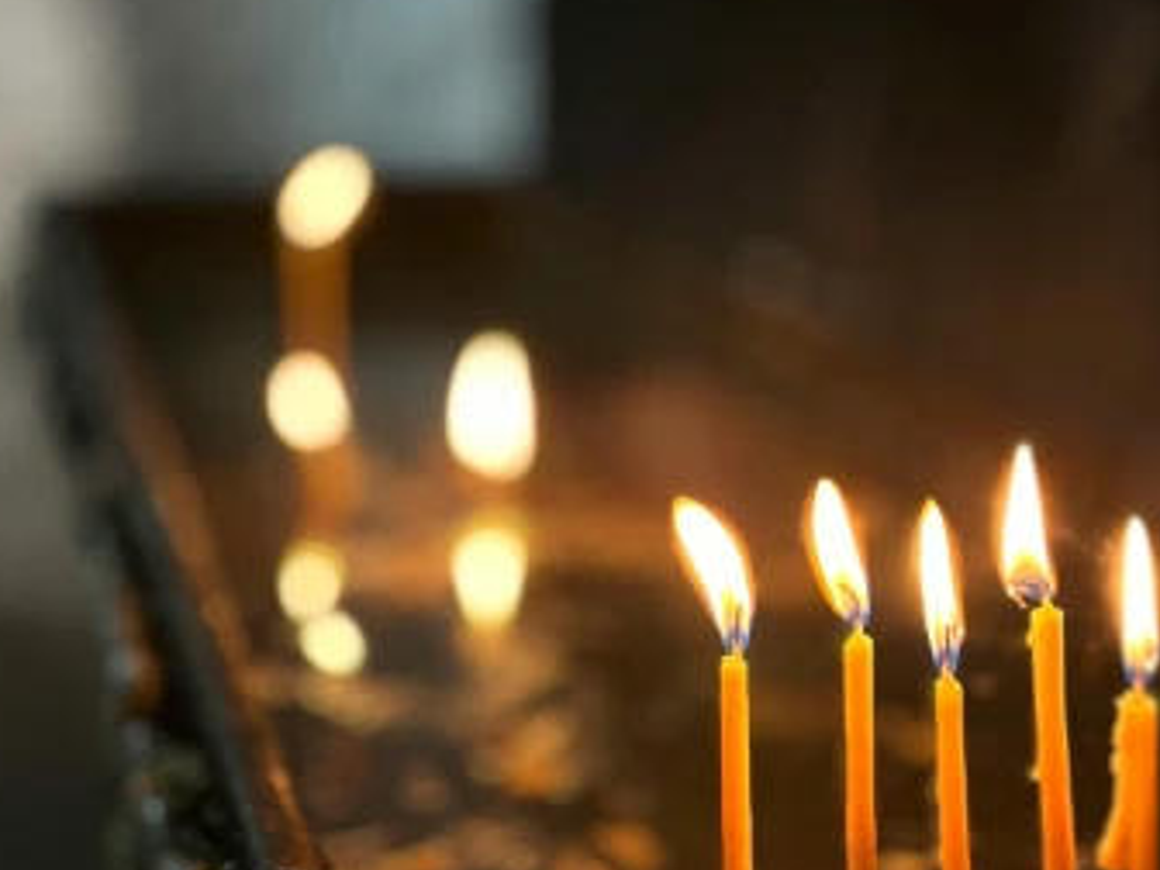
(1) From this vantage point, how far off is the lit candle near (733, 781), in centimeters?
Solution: 51.2 cm
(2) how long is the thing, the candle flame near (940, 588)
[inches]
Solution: 1.3 in
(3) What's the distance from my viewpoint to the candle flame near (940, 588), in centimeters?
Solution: 53.1 cm
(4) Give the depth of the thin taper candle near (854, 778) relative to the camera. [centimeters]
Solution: 51.2 cm
